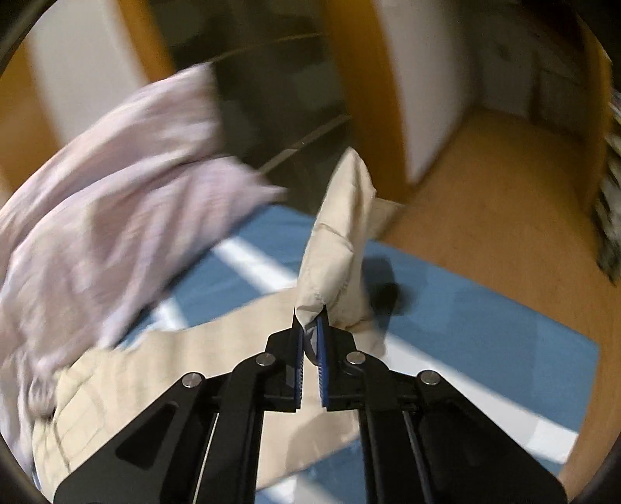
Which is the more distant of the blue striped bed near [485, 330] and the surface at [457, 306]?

The surface at [457, 306].

